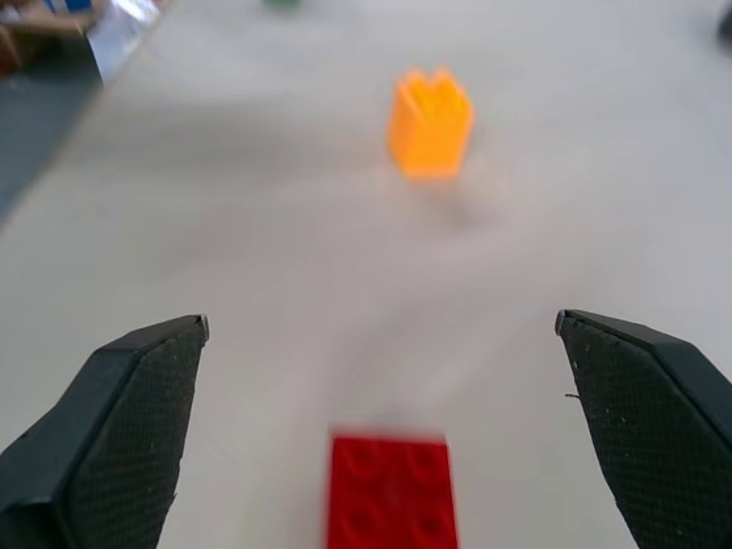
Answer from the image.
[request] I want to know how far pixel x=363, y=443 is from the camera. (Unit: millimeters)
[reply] 132 millimeters
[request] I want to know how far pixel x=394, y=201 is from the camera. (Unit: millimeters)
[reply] 261 millimeters
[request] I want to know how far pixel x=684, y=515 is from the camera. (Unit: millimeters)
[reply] 66 millimeters
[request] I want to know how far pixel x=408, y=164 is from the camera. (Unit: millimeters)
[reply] 270 millimeters
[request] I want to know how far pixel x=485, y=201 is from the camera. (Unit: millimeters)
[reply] 271 millimeters
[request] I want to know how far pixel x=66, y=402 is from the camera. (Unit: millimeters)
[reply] 64 millimeters
